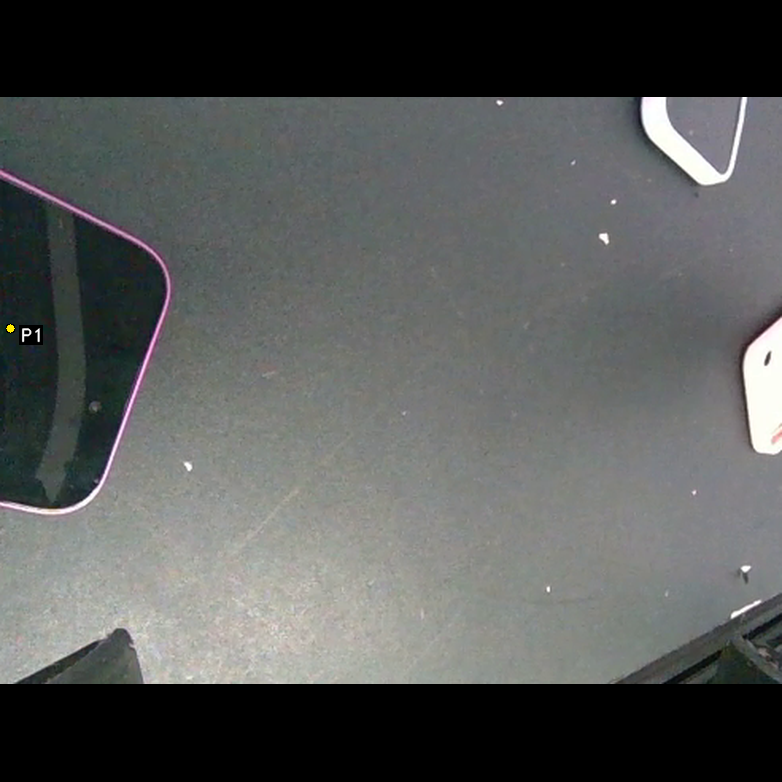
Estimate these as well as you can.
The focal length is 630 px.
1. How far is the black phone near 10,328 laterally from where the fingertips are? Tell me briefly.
Best guess: 96 millimeters left.
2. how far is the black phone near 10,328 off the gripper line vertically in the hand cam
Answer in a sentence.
Jog 37 millimeters up.
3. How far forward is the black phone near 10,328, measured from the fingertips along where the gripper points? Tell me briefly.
Looks like 66 millimeters.
